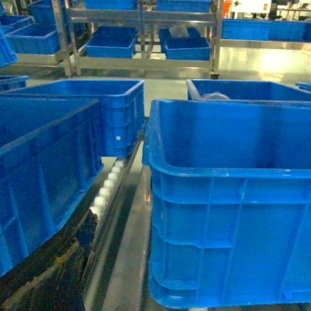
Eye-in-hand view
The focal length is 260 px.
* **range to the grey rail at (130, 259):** 33.4 centimetres
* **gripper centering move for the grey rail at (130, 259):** Left: 7.7 centimetres, then down: 21.0 centimetres
